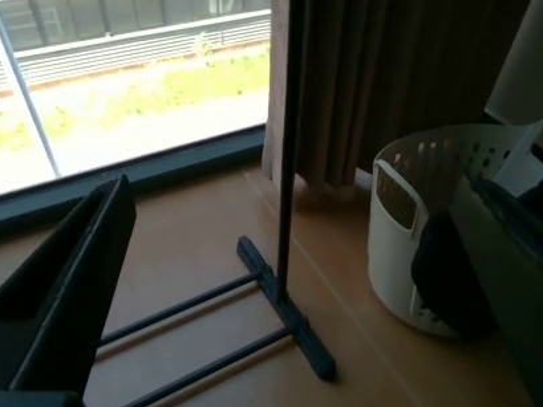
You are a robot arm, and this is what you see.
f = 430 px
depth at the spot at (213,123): 1319mm
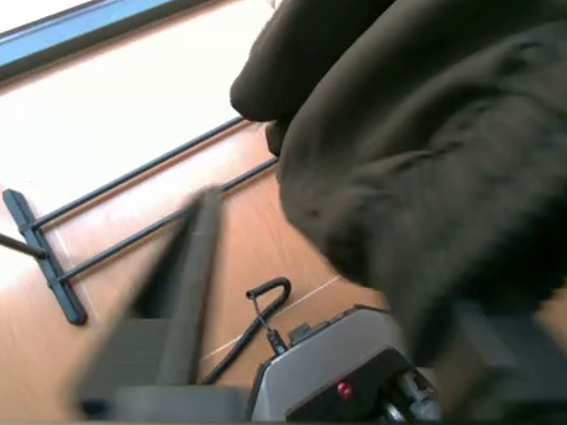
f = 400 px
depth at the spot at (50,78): 1150mm
